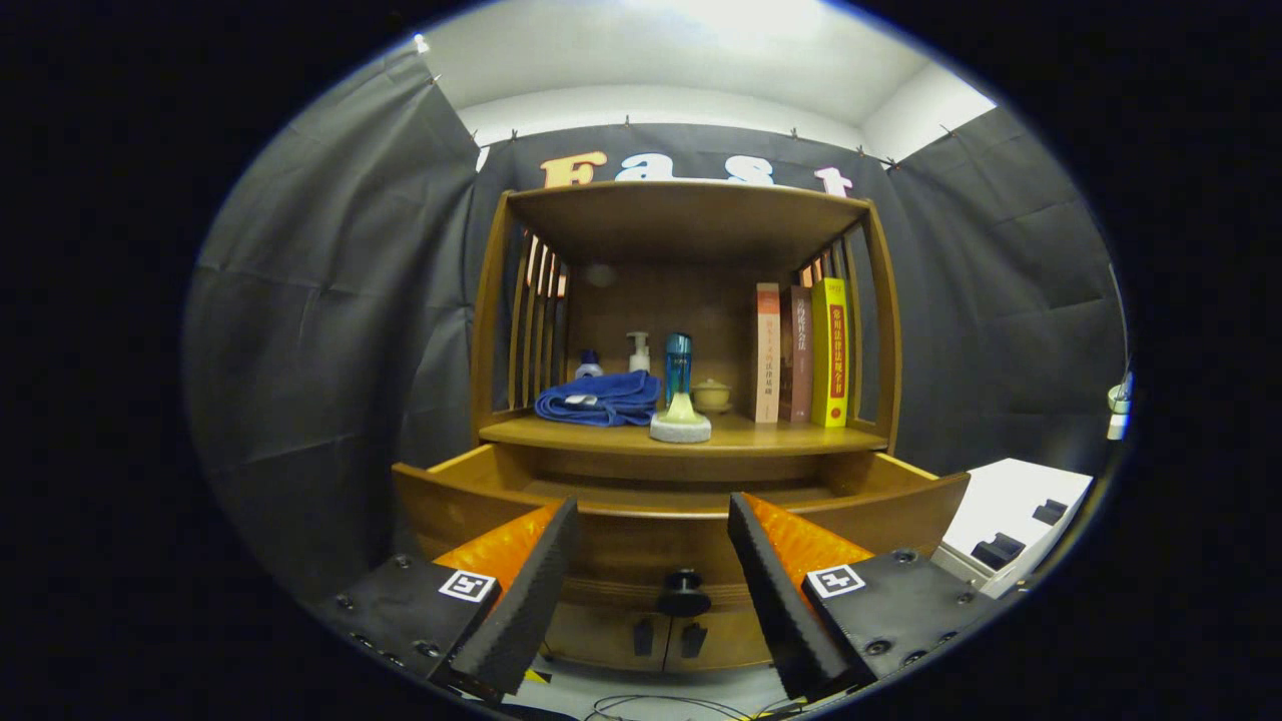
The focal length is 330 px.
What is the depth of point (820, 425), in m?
0.502
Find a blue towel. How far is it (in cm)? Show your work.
Pixel: (616, 397)
Endpoints: (536, 401), (657, 397)
Apparent size = sqrt((657 - 536)^2 + (401 - 397)^2) = 121 px
Real size ≈ 20.0 cm
Depth = focal length * real size / apparent size = 330 * 20.0 / 121 = 54.5 cm
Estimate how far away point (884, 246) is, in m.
0.364
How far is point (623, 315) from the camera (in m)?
0.771
